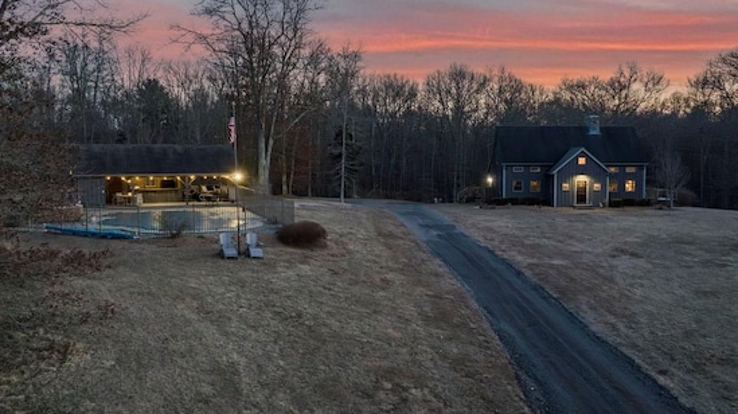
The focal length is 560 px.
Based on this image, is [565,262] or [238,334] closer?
[238,334]

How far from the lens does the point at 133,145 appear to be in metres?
35.4

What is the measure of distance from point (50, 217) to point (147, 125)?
56100 mm

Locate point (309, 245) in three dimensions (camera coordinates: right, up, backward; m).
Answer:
(-2.44, -1.58, -23.02)

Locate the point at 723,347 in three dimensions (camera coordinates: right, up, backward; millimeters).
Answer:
(10816, -4277, -17147)

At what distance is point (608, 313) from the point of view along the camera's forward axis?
773 inches

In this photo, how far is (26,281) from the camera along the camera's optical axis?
10.0 m

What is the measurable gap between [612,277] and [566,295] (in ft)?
12.2

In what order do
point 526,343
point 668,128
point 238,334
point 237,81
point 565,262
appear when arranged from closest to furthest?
point 238,334 < point 526,343 < point 565,262 < point 237,81 < point 668,128

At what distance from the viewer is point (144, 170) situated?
3379cm

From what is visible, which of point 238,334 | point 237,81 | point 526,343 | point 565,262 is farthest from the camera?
point 237,81

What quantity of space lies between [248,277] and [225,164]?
19.2 metres

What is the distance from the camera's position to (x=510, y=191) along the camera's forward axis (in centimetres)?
4750

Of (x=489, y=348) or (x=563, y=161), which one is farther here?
(x=563, y=161)

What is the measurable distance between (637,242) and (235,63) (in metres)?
28.6

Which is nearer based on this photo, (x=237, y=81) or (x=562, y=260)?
(x=562, y=260)

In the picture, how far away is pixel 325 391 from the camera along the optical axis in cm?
1208

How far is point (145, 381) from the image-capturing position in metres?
10.8

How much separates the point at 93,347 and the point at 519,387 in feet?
32.3

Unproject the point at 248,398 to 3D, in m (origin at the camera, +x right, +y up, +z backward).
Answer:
(-2.41, -3.81, -11.16)

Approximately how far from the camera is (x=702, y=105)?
68.7 metres

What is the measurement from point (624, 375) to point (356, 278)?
918cm

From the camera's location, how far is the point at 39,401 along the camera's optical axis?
9.41 m
